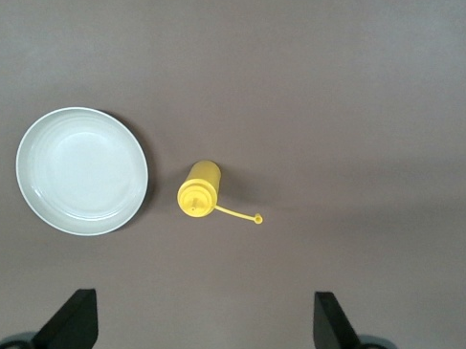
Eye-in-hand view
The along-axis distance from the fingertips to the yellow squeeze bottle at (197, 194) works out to 10.4 inches.
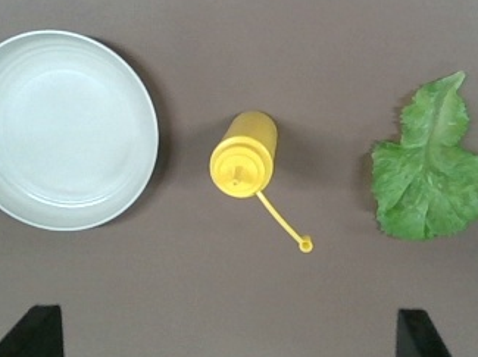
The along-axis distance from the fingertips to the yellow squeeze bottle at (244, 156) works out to 10.0 inches.
